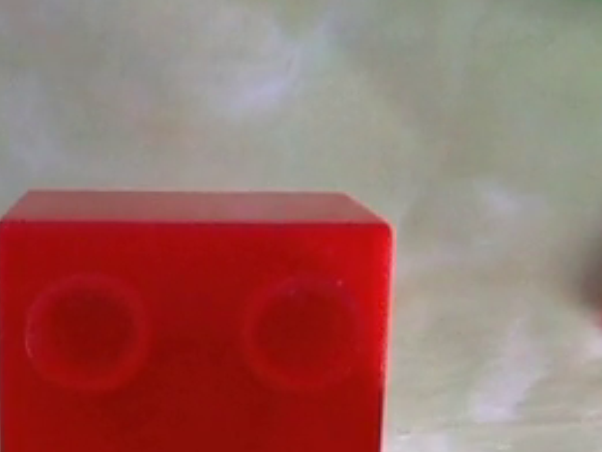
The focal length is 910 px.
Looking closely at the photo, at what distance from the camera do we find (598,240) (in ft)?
0.420

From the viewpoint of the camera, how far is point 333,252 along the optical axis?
0.242 feet

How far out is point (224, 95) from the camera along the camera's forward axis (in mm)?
119

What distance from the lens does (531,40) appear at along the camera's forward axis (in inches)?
4.89

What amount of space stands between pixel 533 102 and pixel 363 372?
0.206 ft

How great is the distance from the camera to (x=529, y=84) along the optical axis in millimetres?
125

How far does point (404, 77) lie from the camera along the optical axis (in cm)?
12.2

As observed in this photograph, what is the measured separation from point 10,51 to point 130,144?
20 millimetres

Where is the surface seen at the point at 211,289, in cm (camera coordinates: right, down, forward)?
(-0.7, 0.5, 7.2)

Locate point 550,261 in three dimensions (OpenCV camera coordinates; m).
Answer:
(0.033, 0.005, 0.127)

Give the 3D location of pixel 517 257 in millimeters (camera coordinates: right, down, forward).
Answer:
(29, 4, 127)

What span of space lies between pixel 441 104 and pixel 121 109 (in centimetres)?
4.2

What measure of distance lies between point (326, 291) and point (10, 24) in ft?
0.212

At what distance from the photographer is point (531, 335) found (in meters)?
0.128

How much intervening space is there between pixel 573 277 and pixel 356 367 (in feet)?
0.204

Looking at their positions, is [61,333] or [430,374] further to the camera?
[430,374]

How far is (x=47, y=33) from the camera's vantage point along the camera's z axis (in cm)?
11.5

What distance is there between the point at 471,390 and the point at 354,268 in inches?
2.35

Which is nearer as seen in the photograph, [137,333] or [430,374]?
[137,333]

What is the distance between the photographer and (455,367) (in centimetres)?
12.7

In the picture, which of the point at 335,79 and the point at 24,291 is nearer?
the point at 24,291
